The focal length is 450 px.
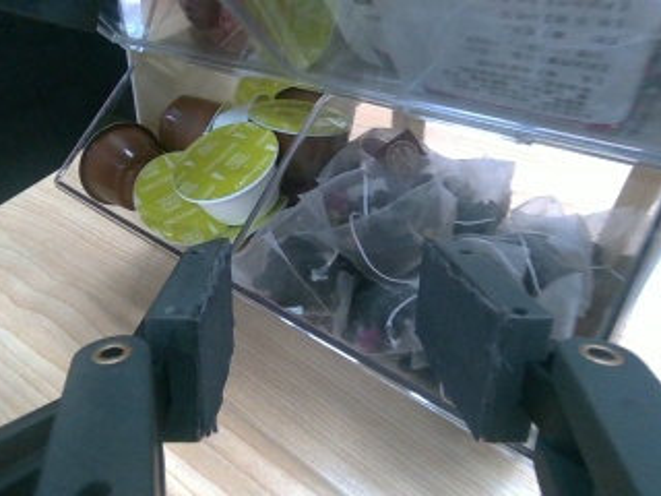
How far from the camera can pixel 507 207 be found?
0.629 ft

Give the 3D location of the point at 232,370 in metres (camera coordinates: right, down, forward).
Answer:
(-0.052, 0.065, 0.235)

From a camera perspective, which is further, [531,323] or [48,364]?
[48,364]

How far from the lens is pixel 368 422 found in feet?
0.698

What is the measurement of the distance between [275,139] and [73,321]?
173mm

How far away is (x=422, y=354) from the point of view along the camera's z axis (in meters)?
0.170

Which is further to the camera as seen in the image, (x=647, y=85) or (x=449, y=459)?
(x=449, y=459)

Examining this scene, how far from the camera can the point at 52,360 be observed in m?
0.244

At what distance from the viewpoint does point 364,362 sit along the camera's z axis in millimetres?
149

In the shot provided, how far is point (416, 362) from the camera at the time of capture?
0.168 meters

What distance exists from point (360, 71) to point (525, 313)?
12.3 centimetres

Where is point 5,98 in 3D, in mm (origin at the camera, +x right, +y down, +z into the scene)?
(-714, -330, 916)

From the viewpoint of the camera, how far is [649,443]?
0.180ft

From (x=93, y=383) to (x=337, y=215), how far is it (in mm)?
139

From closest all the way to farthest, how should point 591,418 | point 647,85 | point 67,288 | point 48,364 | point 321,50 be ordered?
point 591,418
point 647,85
point 321,50
point 48,364
point 67,288

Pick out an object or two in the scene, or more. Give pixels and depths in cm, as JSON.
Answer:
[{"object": "coffee pods", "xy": [213, 170], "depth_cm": 20.4}]

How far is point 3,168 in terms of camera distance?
3.148 feet

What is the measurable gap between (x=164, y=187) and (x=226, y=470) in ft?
0.455
